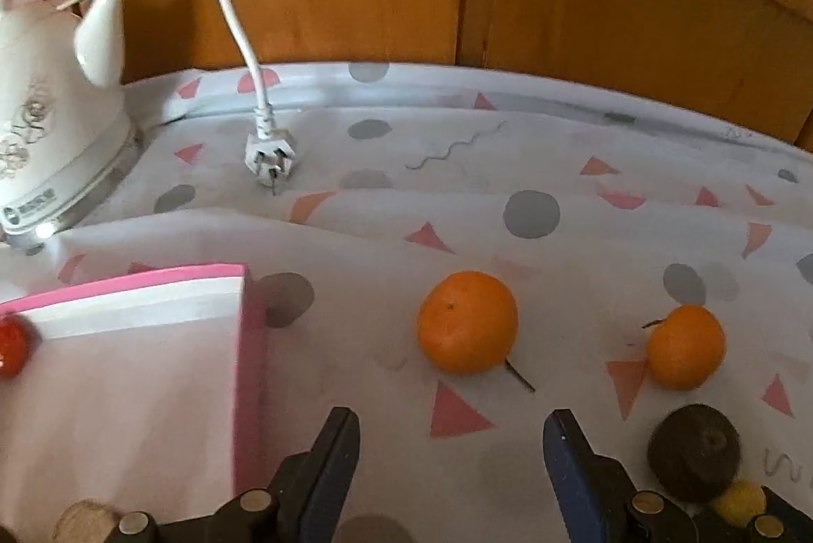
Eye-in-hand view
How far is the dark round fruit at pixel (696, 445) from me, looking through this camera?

14.3 cm.

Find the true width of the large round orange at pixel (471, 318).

3.8 cm.

